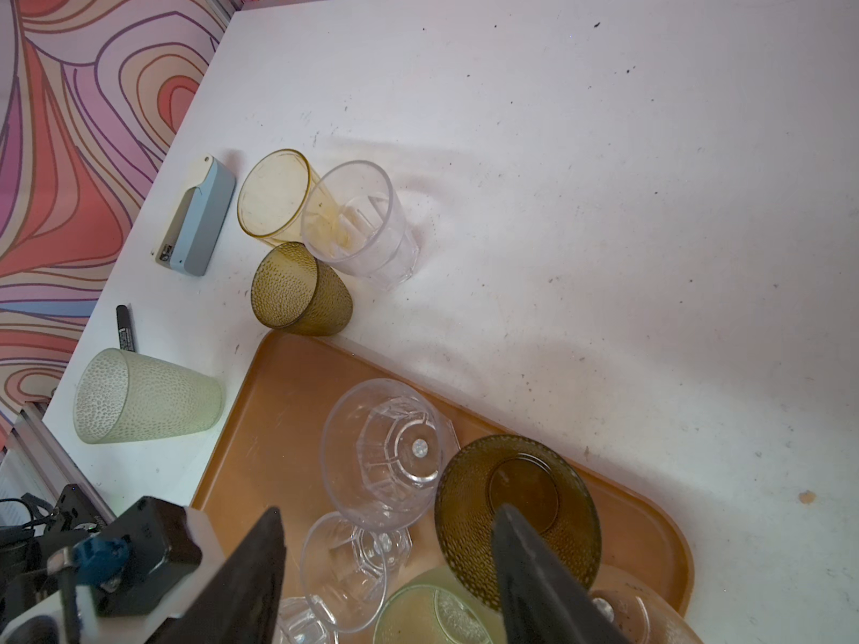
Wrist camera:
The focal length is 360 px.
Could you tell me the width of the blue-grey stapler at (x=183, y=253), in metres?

0.059

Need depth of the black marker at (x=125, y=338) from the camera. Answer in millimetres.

496

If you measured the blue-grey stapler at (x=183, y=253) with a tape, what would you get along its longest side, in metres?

0.142

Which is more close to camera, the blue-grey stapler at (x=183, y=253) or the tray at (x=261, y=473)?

tray

